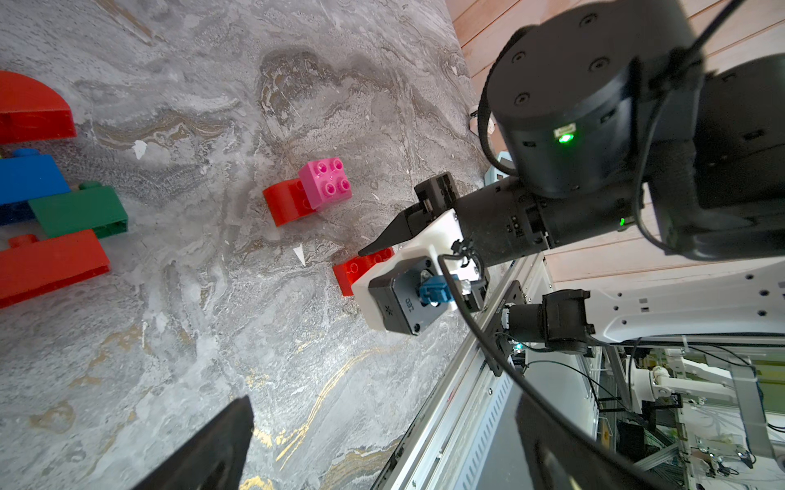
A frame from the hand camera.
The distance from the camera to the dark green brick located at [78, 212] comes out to 142 mm.
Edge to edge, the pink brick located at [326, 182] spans 36 mm.
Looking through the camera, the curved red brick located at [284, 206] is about 234 mm away.
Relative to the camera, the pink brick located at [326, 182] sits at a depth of 220 mm.
